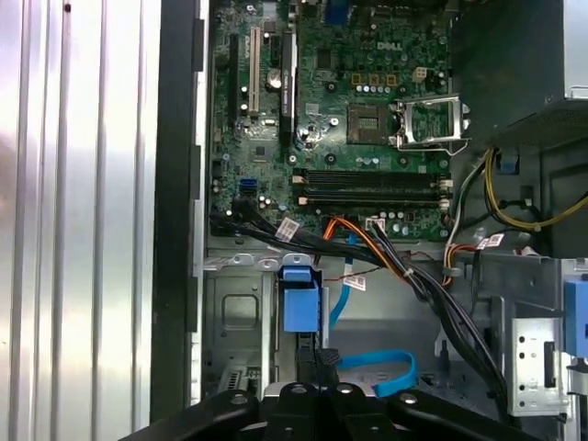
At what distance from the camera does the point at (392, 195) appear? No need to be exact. The camera is separated from the point at (392, 195) by 36 centimeters.
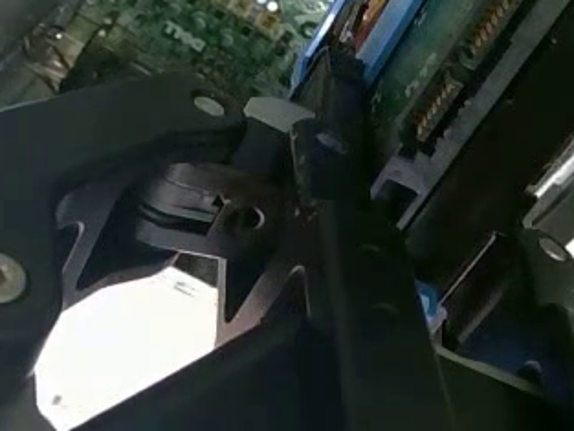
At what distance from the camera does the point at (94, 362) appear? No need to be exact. The camera is separated from the point at (94, 362) by 66 centimeters.
